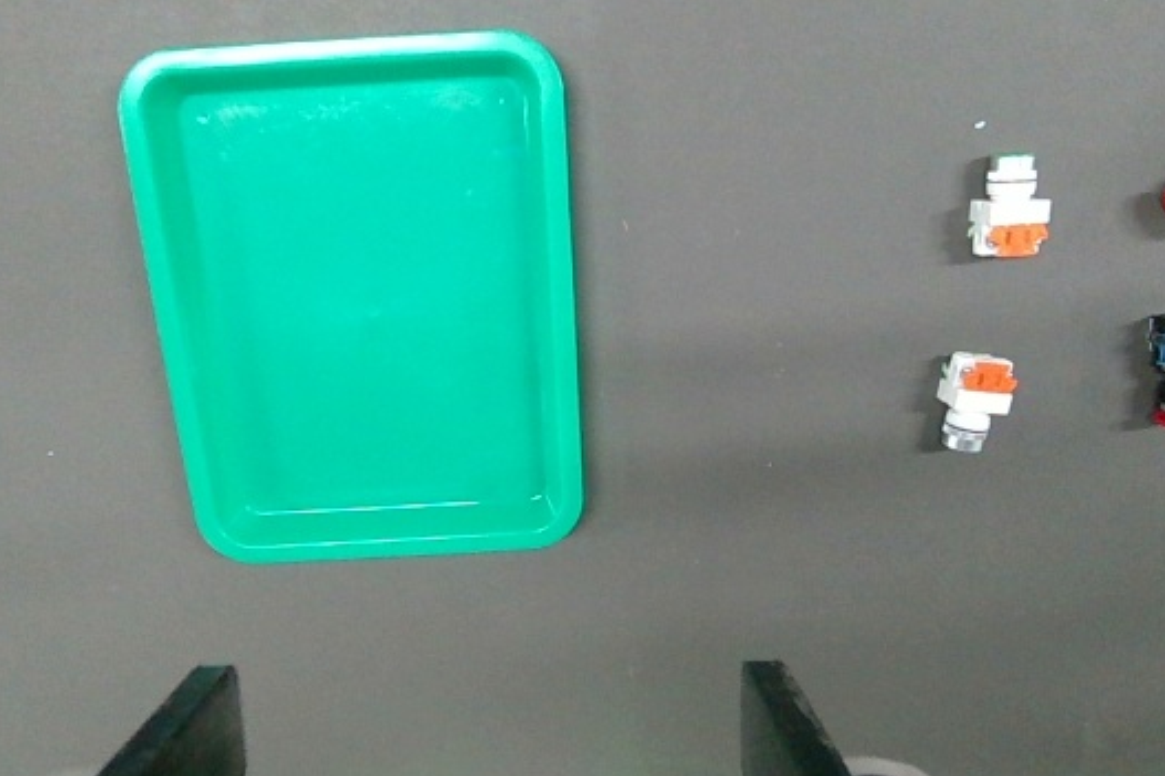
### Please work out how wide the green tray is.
approximately 26 cm

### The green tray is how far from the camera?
approximately 55 cm

